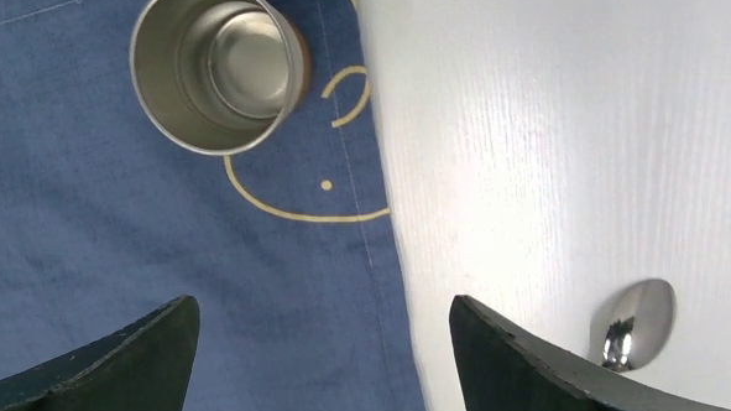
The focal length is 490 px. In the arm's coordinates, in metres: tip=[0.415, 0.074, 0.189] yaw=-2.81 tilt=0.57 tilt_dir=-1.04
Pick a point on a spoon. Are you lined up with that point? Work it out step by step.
Spoon: pixel (645, 311)
Where the gripper would land: (360, 186)
Gap right in the image ~ 0.190 m
Gap up in the image ~ -0.077 m
Image right, in the arm's axes = (cos(yaw), sin(yaw)) = (cos(-2.81), sin(-2.81)) = (-0.946, -0.326)
Image up, in the arm's axes = (-sin(yaw), cos(yaw)) = (0.326, -0.946)
Move = gap right * image right + gap up * image up = 0.190 * (-0.946, -0.326) + (-0.077) * (0.326, -0.946) = (-0.205, 0.011) m
New position = tip + move = (0.415, 0.074) + (-0.205, 0.011) = (0.210, 0.085) m
Distance to move = sqrt((-0.205)**2 + 0.011**2) = 0.205 m
Lined up (within 0.02 m)? 0.205 >= 0.02, so no
